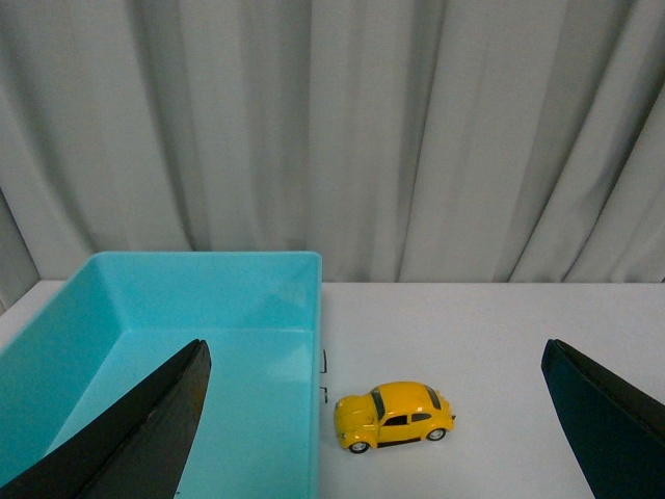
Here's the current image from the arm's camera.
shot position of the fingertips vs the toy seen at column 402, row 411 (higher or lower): higher
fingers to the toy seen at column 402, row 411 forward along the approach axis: 15.7 centimeters
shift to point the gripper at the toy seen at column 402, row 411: 5.0 centimeters to the right, then 21.6 centimeters down
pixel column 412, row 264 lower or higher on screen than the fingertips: higher
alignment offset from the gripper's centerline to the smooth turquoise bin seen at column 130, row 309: 23.6 centimeters to the left, then 21.6 centimeters down
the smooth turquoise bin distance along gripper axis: 29.6 centimeters
